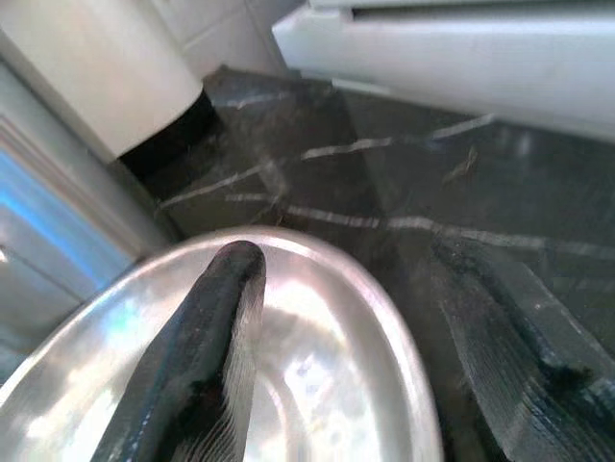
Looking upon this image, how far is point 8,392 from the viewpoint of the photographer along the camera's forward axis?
18.0 centimetres

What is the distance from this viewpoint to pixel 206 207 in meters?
0.284

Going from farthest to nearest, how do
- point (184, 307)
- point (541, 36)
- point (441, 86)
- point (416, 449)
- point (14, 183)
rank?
point (441, 86), point (541, 36), point (14, 183), point (416, 449), point (184, 307)

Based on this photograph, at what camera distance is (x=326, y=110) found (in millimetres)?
314

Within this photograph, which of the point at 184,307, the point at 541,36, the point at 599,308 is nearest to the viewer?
the point at 184,307

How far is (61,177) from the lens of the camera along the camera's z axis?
7.51 inches

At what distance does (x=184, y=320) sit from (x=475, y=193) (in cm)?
16.8

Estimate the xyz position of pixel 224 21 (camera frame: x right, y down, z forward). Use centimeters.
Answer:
(-11.1, -28.5, 52.6)

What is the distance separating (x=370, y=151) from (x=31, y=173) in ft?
0.621

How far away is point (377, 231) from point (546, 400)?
143 millimetres

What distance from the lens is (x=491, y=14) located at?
245mm

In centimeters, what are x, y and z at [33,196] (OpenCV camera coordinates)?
(-13.3, -1.5, 18.5)

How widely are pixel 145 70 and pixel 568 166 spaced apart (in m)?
0.335

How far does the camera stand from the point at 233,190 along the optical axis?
11.23 inches

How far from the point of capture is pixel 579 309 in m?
0.136

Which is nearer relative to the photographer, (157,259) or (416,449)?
(416,449)

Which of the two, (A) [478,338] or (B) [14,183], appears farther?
(B) [14,183]

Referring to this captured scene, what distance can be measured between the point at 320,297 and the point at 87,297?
0.145m

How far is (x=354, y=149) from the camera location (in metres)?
0.259

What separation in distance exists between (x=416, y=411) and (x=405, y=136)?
183 mm

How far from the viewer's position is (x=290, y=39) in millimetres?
430

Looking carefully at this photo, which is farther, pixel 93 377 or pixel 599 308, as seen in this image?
pixel 93 377

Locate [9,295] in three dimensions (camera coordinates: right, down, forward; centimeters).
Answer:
(-15.5, 3.6, 19.9)
